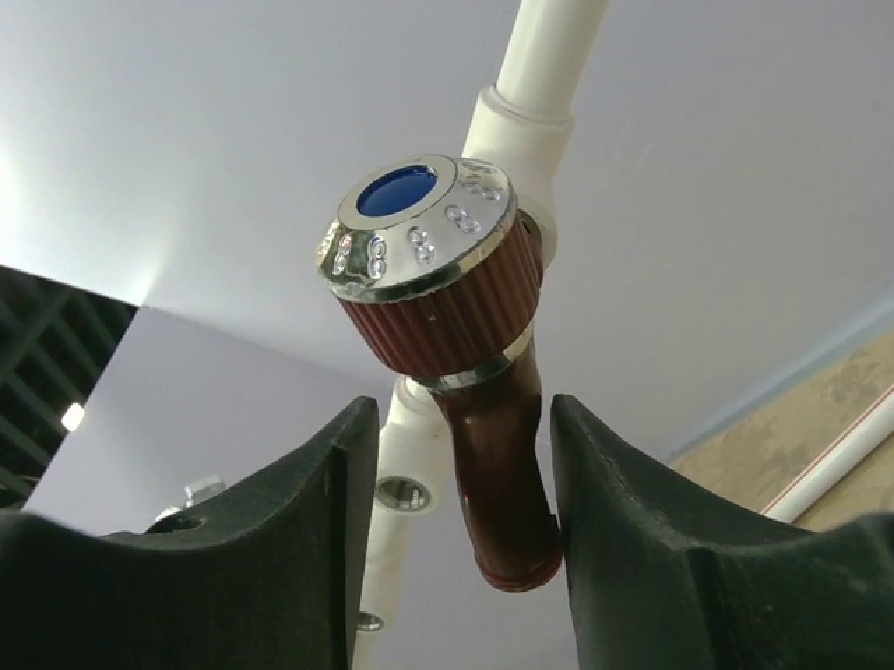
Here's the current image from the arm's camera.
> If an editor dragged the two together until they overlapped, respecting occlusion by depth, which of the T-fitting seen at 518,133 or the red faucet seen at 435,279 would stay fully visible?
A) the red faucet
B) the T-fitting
A
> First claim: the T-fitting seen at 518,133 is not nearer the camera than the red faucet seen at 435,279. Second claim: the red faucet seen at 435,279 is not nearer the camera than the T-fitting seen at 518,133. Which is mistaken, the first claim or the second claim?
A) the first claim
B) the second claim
B
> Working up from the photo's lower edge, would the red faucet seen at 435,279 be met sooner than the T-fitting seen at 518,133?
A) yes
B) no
A
